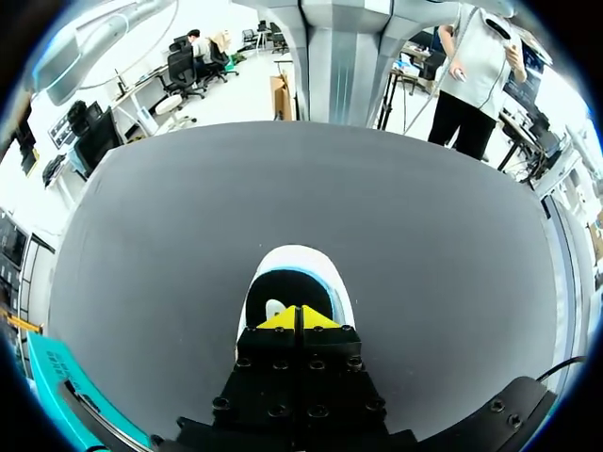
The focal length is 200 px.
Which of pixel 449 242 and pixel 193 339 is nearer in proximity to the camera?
pixel 193 339

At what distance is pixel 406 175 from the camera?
0.307m

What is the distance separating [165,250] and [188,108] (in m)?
2.968

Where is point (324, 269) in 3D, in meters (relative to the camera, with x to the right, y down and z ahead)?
(0.015, 0.023, 0.118)

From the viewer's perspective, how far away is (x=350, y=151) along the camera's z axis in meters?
0.337

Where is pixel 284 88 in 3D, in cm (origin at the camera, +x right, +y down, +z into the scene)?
(-10.7, -95.0, 108.4)

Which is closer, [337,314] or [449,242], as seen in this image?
[337,314]

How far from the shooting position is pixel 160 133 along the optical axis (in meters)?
1.905

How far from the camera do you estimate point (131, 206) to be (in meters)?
0.306

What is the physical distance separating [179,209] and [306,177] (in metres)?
0.220

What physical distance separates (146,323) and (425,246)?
16.45 inches

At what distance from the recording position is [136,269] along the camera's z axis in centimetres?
24.0

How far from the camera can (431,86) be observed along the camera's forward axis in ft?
6.817

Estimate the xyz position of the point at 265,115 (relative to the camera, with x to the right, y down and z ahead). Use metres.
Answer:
(-0.358, -1.192, 1.784)

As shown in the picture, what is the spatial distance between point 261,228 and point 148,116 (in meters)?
2.892

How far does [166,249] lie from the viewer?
256 mm

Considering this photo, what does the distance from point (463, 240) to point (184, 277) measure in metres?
0.426

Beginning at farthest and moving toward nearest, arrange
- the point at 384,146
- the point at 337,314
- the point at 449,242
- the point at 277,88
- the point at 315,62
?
the point at 277,88
the point at 315,62
the point at 384,146
the point at 449,242
the point at 337,314

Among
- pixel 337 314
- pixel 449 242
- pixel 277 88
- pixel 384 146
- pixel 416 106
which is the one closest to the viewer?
pixel 337 314

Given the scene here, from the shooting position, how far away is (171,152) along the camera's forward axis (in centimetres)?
37.7

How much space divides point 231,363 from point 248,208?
21.0 centimetres

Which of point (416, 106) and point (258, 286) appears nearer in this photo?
point (258, 286)

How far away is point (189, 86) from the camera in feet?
6.761
